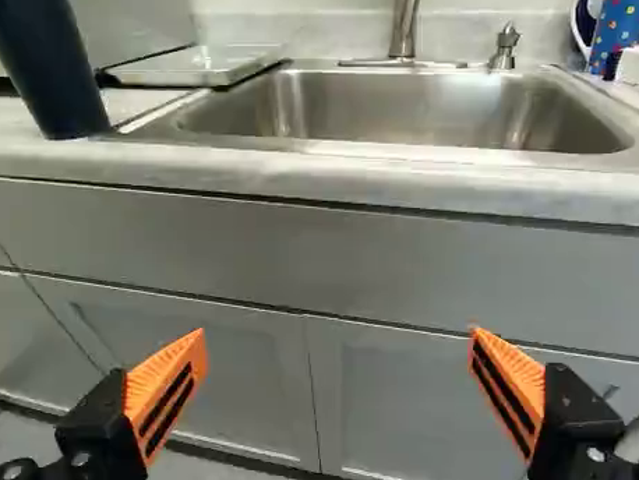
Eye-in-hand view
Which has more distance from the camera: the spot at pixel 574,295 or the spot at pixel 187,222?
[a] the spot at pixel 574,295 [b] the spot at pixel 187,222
[b] the spot at pixel 187,222
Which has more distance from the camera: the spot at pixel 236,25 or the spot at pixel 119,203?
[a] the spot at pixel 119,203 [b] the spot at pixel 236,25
[b] the spot at pixel 236,25
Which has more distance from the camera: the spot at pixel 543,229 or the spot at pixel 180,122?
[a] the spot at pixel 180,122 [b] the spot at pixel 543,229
[a] the spot at pixel 180,122
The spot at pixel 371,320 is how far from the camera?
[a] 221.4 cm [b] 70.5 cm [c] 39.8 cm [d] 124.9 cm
[c] 39.8 cm
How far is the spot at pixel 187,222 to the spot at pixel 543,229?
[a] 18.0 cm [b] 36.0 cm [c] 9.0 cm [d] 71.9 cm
[b] 36.0 cm
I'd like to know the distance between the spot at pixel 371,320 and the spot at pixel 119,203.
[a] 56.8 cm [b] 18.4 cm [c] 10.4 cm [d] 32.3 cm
[d] 32.3 cm
